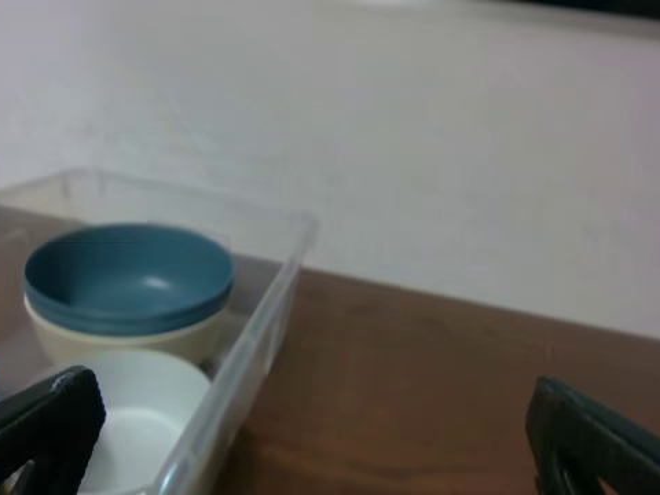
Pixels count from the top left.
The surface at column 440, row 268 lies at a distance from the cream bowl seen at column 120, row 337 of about 43.5cm.
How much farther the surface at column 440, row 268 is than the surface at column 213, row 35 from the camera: 8.2cm.
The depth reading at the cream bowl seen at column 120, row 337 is 30.8cm.
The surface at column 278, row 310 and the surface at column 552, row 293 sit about 44.8cm from each other.
